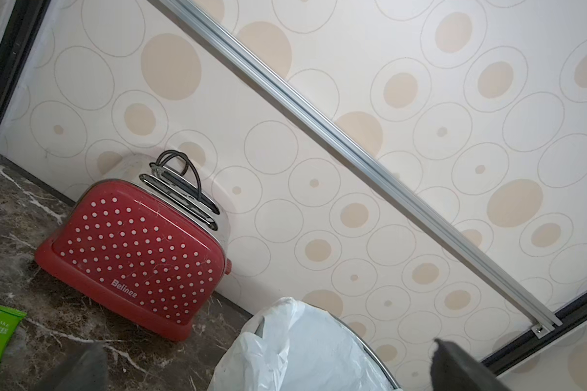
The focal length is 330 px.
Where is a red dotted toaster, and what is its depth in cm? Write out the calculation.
Position in the image: (136, 251)
Edge pixels: (85, 193), (220, 279)
Size in pixels = √((220 − 85)² + (279 − 193)²) = 160 px
Actual size ≈ 24.1 cm
Depth = focal length × actual size / size in pixels = 330 × 24.1 / 160 = 49.7 cm
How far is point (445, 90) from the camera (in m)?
0.58
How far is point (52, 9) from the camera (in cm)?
53.5
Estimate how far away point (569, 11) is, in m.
0.52
